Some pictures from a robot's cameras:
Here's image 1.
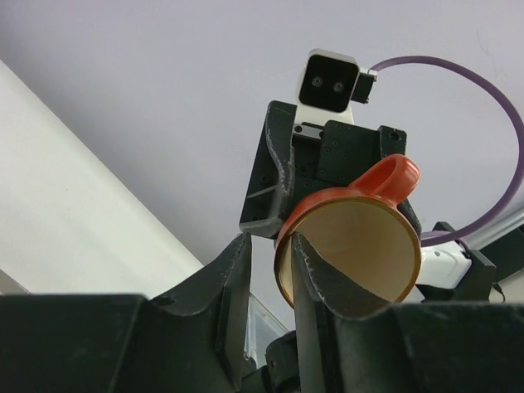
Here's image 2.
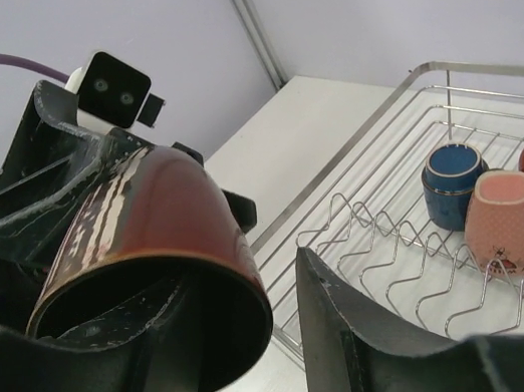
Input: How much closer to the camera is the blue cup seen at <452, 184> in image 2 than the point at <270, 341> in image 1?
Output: 0.396 m
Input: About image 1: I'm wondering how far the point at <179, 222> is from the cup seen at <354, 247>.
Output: 0.643 m
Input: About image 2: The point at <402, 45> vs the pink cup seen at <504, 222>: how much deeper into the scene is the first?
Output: 0.287 m
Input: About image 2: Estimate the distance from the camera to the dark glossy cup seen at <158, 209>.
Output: 0.110 m
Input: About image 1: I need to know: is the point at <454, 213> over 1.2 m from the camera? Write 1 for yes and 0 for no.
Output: 0
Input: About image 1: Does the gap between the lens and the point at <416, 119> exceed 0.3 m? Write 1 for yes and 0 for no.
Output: 1
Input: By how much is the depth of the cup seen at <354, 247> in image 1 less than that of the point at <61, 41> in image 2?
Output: 0.499 m
